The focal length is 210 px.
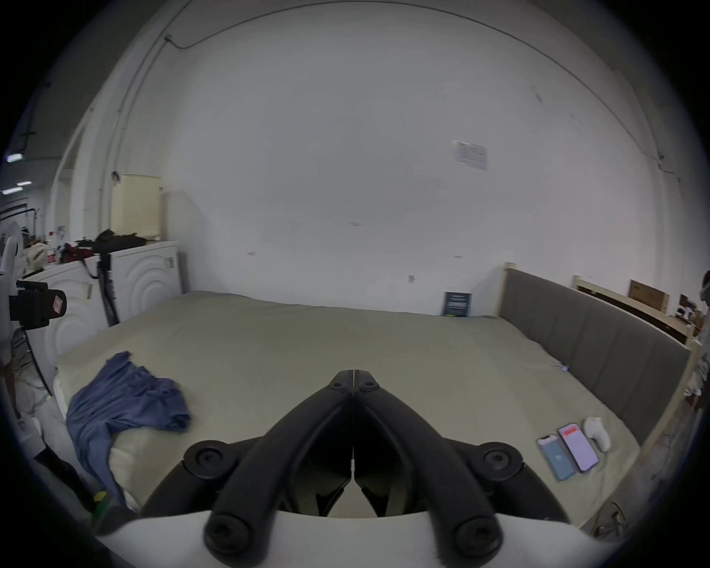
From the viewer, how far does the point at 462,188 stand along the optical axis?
3.365 ft

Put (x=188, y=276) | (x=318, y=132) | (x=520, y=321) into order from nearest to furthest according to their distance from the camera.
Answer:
1. (x=520, y=321)
2. (x=318, y=132)
3. (x=188, y=276)

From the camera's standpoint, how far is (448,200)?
1.053 meters

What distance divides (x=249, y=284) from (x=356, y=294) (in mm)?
703

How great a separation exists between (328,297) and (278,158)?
905 mm

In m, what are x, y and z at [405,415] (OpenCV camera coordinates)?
(0.019, 0.050, 0.068)

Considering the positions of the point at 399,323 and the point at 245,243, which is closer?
the point at 399,323

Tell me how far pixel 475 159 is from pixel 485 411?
1.268 metres

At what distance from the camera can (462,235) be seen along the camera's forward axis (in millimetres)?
1088

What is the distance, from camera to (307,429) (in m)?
0.061

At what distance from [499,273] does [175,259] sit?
2.147 metres

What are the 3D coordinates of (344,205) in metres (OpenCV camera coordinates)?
(-0.057, -0.437, 1.109)

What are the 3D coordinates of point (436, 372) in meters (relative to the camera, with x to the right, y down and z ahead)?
(0.259, 0.280, 0.597)

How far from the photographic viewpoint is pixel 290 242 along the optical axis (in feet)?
3.864

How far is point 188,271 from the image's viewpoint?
4.236 ft

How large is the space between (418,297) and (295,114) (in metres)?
1.367

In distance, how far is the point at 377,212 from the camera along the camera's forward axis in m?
1.105

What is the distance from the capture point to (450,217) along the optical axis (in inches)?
42.22

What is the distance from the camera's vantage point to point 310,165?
106.8 centimetres

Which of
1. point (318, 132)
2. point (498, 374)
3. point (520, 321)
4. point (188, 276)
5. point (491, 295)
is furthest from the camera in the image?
point (188, 276)

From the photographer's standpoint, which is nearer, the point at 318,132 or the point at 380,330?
the point at 380,330

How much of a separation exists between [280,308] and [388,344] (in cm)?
59.5
